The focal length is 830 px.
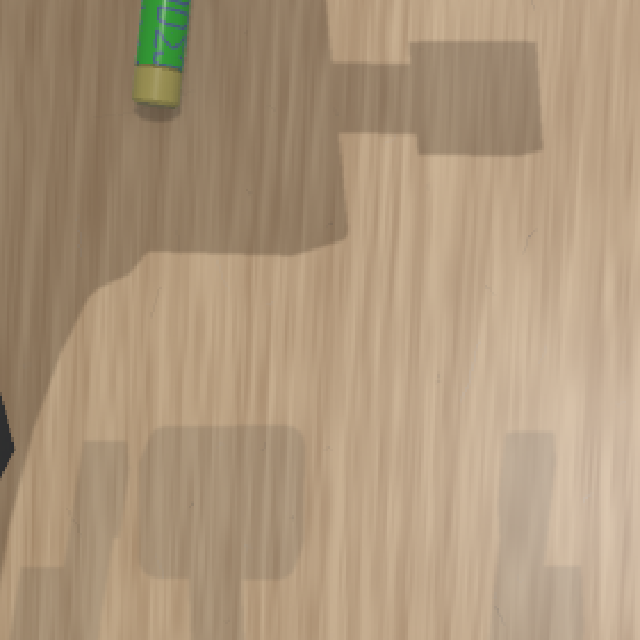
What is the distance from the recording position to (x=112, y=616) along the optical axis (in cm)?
26.3

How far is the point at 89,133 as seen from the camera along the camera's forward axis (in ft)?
0.802

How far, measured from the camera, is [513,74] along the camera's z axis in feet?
0.745

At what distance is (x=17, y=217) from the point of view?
0.251m

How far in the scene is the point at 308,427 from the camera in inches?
9.76

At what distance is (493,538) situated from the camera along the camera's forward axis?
246mm

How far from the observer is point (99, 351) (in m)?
0.253

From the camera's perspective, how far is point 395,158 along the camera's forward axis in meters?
0.234

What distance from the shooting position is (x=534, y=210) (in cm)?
23.2
